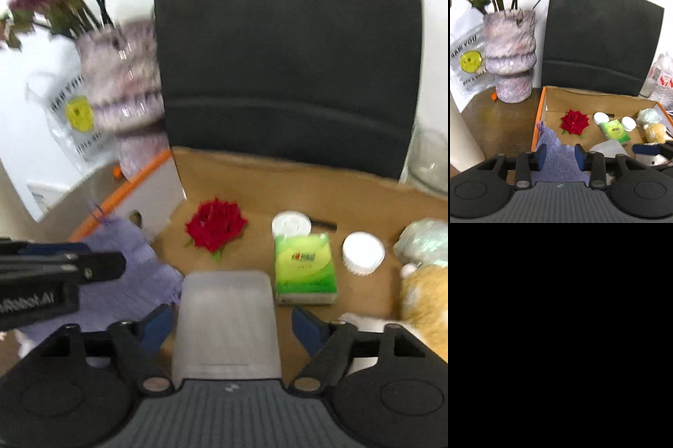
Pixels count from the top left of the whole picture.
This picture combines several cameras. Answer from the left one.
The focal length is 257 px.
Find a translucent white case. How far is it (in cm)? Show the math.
Location: (229, 310)
Edge pixels: (176, 330), (275, 321)
Size in pixels = √((275 − 176)² + (330 − 321)²) = 99 px
Physical size ≈ 6.4 cm
Depth = focal length × physical size / size in pixels = 257 × 6.4 / 99 = 16.6 cm
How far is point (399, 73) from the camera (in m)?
0.134
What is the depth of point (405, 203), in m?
0.201
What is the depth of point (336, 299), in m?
0.206
